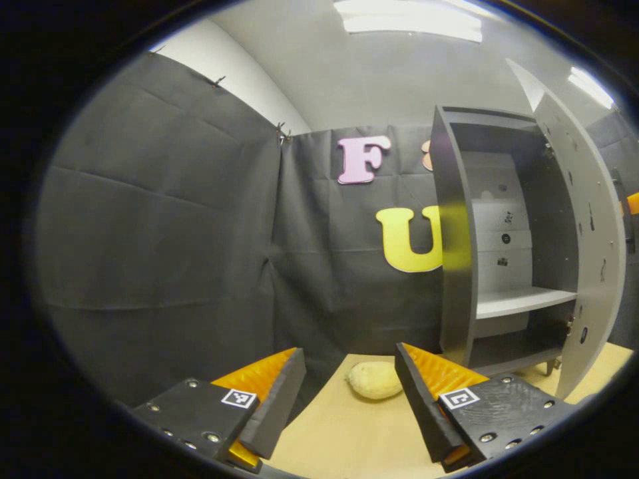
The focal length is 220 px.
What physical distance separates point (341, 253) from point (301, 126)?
7.372 feet

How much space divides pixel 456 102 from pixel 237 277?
2.759 metres

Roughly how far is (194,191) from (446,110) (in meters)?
0.894

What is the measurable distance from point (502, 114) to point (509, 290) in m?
0.711

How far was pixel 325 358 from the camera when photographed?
3.072 feet

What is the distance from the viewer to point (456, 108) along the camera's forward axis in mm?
432

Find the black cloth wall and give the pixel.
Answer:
(164, 232)

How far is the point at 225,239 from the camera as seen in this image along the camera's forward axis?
0.802 m

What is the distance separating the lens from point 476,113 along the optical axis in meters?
0.414

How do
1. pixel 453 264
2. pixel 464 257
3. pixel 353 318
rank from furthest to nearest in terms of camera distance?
pixel 353 318, pixel 453 264, pixel 464 257

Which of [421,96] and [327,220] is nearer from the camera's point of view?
[327,220]

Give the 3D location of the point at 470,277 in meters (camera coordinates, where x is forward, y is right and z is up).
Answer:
(0.380, 0.331, -0.096)

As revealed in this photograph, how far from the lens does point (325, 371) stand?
3.039ft

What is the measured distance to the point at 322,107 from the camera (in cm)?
217.3

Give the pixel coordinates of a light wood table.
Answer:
(351, 439)

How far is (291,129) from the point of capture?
6.938 ft

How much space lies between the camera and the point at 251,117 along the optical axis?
944 millimetres

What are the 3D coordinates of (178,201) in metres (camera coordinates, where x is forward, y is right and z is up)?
(0.599, -0.487, 0.145)

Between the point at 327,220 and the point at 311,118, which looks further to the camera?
the point at 311,118
